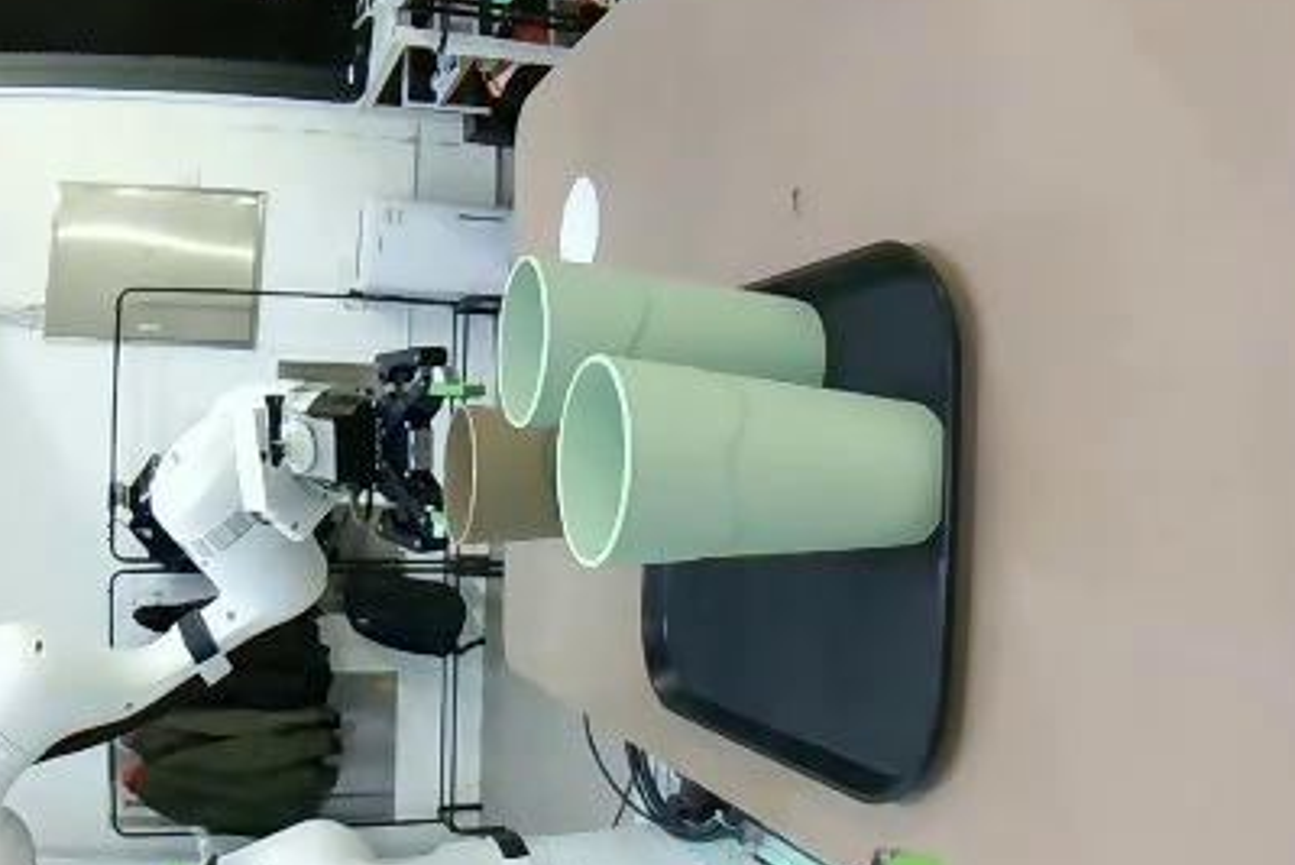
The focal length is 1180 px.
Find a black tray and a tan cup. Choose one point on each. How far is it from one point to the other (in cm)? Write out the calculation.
Black tray: pixel (810, 659), depth ≈ 61.5 cm
Tan cup: pixel (500, 464), depth ≈ 66.8 cm
Difference across the image ≈ 19.8 cm
Depth difference = 66.8 - 61.5 = 5.3 cm
Distance = √(difference across the image² + depth difference²) = √(19.8² + 5.3²) = 20.5 cm
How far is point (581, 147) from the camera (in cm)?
97.7
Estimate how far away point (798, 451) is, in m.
0.465
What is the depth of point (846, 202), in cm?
57.7
